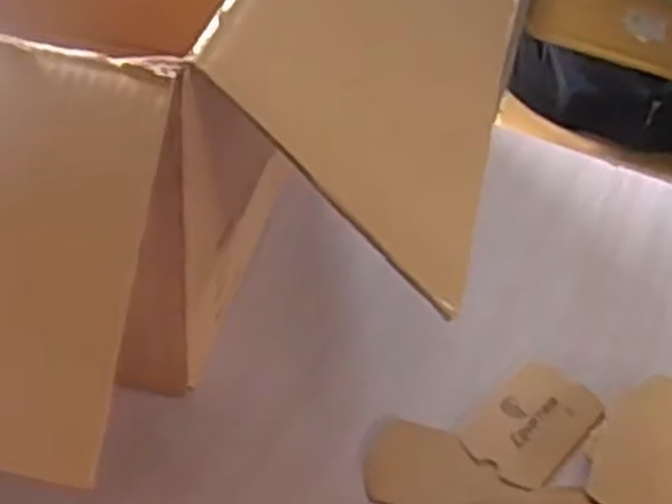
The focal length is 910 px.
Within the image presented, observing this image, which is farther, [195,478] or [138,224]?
[195,478]

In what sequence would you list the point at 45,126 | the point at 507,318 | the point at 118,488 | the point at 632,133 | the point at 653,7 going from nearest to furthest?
the point at 45,126, the point at 118,488, the point at 507,318, the point at 653,7, the point at 632,133

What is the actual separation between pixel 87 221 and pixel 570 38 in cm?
97.1

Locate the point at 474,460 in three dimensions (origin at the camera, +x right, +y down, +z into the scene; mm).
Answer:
(79, 119, 520)

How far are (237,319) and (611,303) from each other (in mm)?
258

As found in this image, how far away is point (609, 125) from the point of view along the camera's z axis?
1.314 m

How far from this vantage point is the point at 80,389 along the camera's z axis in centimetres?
39.6

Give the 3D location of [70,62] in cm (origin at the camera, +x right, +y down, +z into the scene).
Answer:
(-11.2, -8.0, 38.8)

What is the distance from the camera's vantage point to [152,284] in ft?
1.579

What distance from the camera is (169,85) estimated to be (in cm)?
38.9

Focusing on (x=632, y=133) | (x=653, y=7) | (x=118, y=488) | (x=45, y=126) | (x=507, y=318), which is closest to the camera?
(x=45, y=126)

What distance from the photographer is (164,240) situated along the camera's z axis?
0.464 metres

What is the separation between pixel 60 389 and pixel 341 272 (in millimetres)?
277

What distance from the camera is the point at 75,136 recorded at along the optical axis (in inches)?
15.38

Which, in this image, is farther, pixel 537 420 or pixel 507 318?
pixel 507 318

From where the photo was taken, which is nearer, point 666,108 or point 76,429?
point 76,429

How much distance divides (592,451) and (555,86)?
0.916 meters

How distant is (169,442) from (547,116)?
3.275ft

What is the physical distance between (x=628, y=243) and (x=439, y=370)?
20.5cm

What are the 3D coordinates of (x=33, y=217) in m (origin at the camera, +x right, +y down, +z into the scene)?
(-0.130, -0.015, 0.396)

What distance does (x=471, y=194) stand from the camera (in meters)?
0.524

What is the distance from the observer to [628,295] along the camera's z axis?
63.7 centimetres

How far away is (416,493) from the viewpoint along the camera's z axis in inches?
19.64
